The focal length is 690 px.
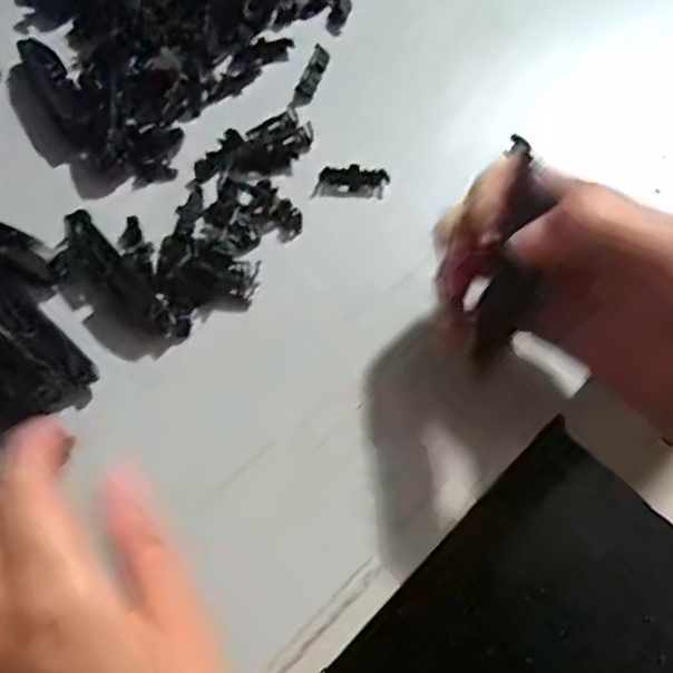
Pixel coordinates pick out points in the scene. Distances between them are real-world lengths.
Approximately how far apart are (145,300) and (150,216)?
1.84 inches

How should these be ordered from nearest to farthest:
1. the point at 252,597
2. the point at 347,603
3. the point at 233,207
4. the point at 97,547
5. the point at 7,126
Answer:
the point at 97,547 < the point at 347,603 < the point at 252,597 < the point at 233,207 < the point at 7,126

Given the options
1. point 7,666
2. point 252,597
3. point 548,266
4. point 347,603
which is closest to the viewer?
point 7,666

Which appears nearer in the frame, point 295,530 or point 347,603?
point 347,603

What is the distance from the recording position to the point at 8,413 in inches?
11.68

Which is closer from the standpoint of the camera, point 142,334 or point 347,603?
point 347,603

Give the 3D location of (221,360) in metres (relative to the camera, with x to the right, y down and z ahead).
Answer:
(-0.055, 0.011, 0.328)

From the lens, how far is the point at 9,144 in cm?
37.2

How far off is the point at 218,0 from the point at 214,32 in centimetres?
2.3

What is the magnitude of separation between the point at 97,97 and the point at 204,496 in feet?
0.744

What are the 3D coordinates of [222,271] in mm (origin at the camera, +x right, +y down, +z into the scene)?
(-55, -31, 331)

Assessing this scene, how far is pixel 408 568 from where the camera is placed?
0.905 feet

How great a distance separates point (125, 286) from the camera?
33.1cm

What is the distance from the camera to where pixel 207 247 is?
0.334 meters

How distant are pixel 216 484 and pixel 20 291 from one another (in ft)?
0.426

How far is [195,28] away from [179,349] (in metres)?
0.196

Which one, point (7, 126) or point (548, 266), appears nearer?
point (548, 266)

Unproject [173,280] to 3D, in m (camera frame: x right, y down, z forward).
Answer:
(-0.078, -0.027, 0.331)

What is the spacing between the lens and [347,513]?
0.337 metres

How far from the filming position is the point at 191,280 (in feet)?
1.086

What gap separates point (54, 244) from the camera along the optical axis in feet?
1.108

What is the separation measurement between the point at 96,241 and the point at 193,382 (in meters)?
0.086

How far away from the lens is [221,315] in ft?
1.073
